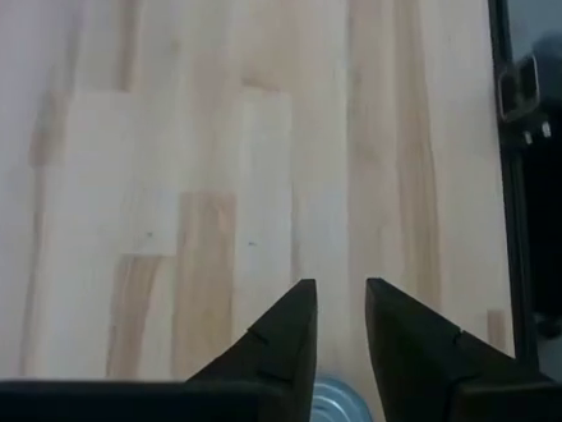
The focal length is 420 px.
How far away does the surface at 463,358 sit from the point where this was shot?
2.5 inches
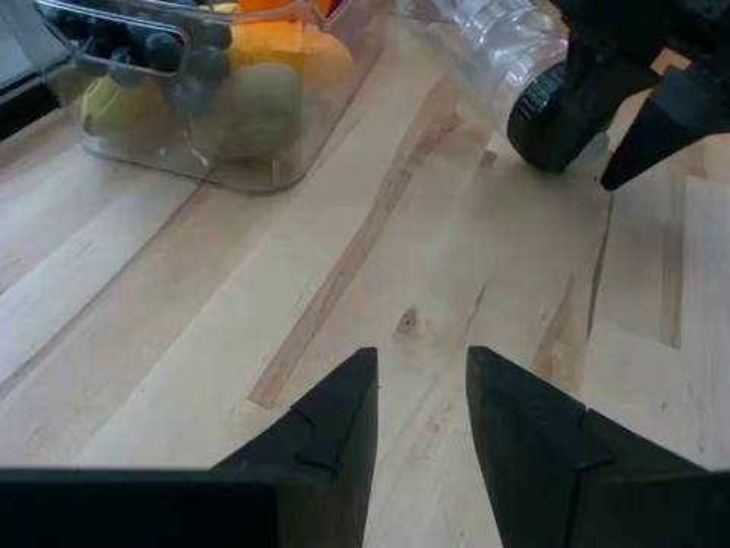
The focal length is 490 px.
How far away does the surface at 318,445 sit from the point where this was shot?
2.5 inches
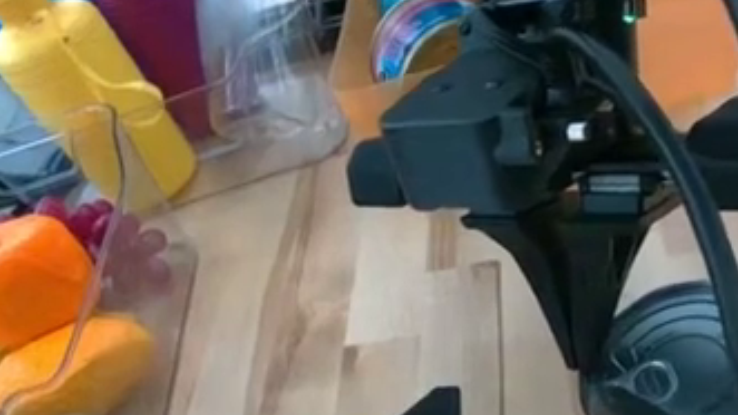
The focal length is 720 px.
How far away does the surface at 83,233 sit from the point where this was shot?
18.3 inches
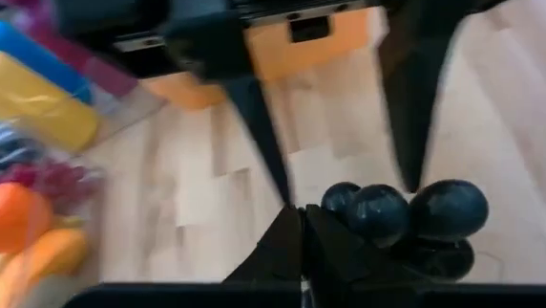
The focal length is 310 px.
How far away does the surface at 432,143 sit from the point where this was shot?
10.1 inches
